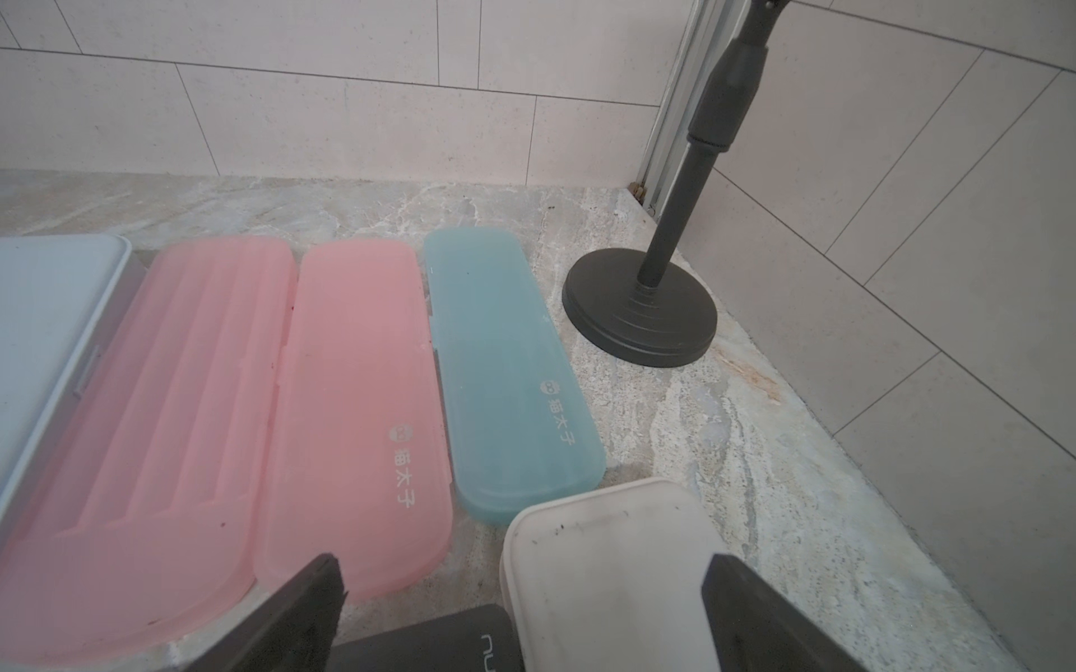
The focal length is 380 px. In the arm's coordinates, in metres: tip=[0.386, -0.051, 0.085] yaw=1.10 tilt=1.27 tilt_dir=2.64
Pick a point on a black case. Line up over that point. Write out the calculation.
Black case: pixel (431, 640)
Where the gripper would land: (507, 627)
Error right in the picture ≈ -0.025 m
Error up in the picture ≈ -0.005 m
Picture right, in the arm's axes = (cos(yaw), sin(yaw)) = (cos(1.10), sin(1.10)) = (0.454, 0.891)
Picture up, in the arm's axes = (-sin(yaw), cos(yaw)) = (-0.891, 0.454)
Move = error right × picture right + error up × picture up = -0.025 × (0.454, 0.891) + (-0.005) × (-0.891, 0.454) = (-0.007, -0.025) m
New position = tip + move = (0.386, -0.051) + (-0.007, -0.025) = (0.379, -0.076) m
Distance to move = √((-0.007)² + (-0.025)²) = 0.026 m
Already lined up (within 0.02 m)? 0.026 ≥ 0.02, so no
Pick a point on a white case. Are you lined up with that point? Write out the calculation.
White case: pixel (604, 570)
Where the gripper would land: (507, 627)
Error right in the picture ≈ 0.040 m
Error up in the picture ≈ 0.021 m
Picture right, in the arm's axes = (cos(yaw), sin(yaw)) = (cos(1.10), sin(1.10)) = (0.454, 0.891)
Picture up, in the arm's axes = (-sin(yaw), cos(yaw)) = (-0.891, 0.454)
Move = error right × picture right + error up × picture up = 0.040 × (0.454, 0.891) + 0.021 × (-0.891, 0.454) = (-0.001, 0.045) m
New position = tip + move = (0.386, -0.051) + (-0.001, 0.045) = (0.385, -0.006) m
Distance to move = √((-0.001)² + 0.045²) = 0.045 m
Lined up (within 0.02 m)? 0.045 ≥ 0.02, so no
